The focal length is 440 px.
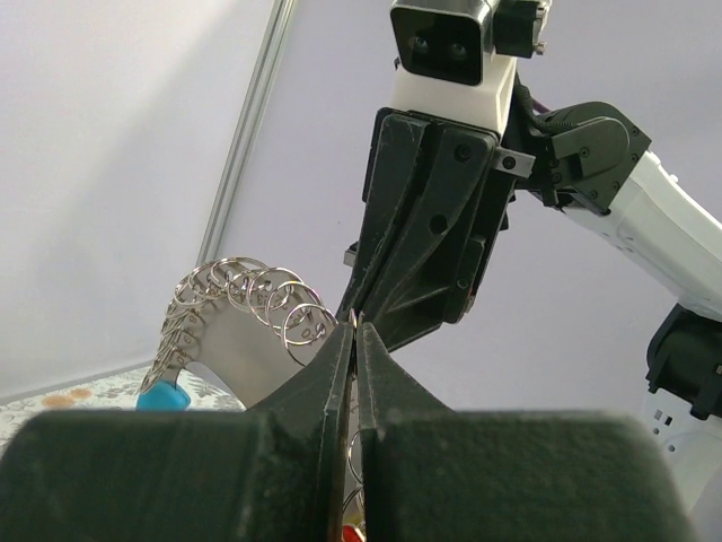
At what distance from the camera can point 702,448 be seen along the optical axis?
0.365 meters

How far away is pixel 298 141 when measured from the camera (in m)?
0.870

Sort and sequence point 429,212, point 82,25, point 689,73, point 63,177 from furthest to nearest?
point 689,73 → point 63,177 → point 82,25 → point 429,212

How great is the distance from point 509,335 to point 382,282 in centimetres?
61.6

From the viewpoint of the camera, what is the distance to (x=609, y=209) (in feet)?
0.995

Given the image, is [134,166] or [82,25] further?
[134,166]

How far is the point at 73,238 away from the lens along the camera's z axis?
0.649 m

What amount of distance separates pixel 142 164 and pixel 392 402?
0.760 meters

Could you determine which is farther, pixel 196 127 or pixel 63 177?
pixel 196 127

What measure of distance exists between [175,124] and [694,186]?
834 millimetres

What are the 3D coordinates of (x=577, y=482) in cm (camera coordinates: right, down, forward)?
(1.5, 1.5, 3.1)

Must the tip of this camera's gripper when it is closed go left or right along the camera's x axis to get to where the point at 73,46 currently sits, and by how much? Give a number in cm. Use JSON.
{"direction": "left", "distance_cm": 36.7}

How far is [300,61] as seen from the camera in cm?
86.5

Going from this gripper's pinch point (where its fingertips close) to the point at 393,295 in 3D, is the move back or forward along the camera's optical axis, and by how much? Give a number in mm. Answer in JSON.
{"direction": "forward", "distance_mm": 43}

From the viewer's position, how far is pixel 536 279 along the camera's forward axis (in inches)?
28.90

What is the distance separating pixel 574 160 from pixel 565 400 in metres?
0.564

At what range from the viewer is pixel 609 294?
697 mm

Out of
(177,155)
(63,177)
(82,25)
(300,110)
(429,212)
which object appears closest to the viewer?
(429,212)

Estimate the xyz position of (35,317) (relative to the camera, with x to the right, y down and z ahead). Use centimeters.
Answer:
(-48.1, 6.0, 63.5)

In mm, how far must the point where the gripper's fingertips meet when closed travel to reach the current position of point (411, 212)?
75

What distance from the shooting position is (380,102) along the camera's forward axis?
0.814m

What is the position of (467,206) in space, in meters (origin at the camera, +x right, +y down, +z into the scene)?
(0.048, -0.033, 0.205)

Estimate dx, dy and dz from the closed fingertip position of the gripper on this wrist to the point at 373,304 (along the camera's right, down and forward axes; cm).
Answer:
(0.8, -0.7, 4.0)

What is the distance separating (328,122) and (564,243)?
0.484 meters

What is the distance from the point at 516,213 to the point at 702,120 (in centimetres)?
29.3

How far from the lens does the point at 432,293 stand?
0.216 metres
